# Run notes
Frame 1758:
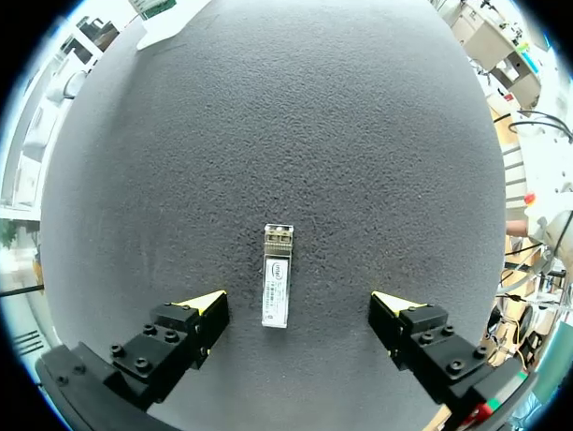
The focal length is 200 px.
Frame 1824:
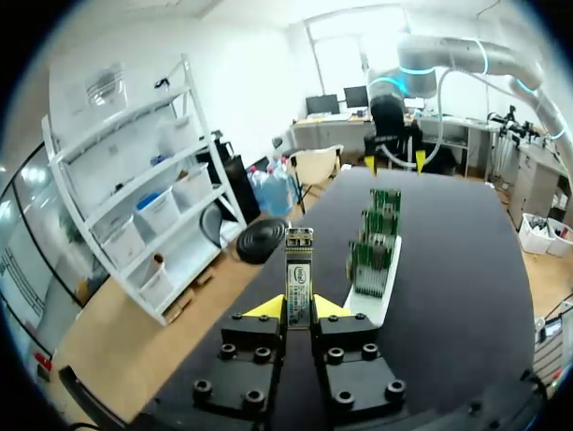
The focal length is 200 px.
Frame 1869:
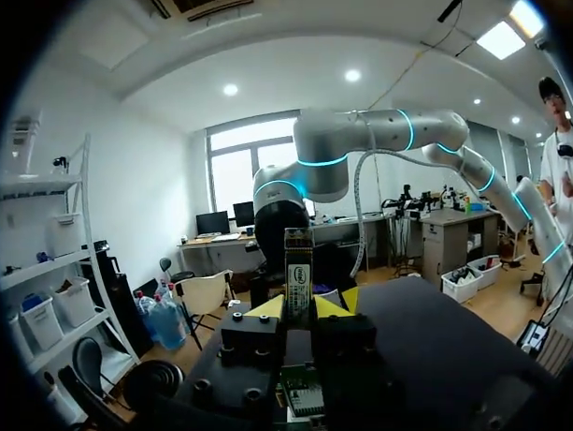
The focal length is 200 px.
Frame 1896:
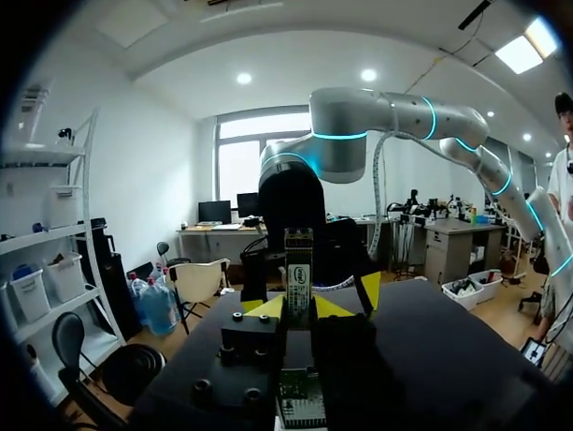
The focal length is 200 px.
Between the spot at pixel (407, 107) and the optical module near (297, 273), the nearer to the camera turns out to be the optical module near (297, 273).
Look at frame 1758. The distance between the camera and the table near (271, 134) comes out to 4.3 inches.
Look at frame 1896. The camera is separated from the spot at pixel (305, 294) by 4.4 inches.
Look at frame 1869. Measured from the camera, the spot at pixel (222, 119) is 111.2 inches away.
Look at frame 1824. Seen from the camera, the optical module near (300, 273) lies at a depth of 4.5 inches.
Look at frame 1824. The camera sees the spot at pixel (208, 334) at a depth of 13.0 inches.
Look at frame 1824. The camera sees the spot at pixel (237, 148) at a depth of 90.2 inches.
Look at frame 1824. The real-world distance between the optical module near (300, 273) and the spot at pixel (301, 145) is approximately 132.4 inches.
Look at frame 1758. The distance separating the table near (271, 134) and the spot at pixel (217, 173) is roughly 1.5 inches.
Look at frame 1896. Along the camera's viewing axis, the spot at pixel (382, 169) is 105.6 inches out.
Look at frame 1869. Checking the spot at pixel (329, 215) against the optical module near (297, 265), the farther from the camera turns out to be the spot at pixel (329, 215).
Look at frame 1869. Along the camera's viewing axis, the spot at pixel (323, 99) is 100.3 inches out.
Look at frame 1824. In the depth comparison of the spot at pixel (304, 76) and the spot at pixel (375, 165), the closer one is the spot at pixel (375, 165).
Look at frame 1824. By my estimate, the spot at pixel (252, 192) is 81.1 inches from the camera.
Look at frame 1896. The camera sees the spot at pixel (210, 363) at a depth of 10.6 inches.
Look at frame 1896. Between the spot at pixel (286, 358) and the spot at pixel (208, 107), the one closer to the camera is the spot at pixel (286, 358).
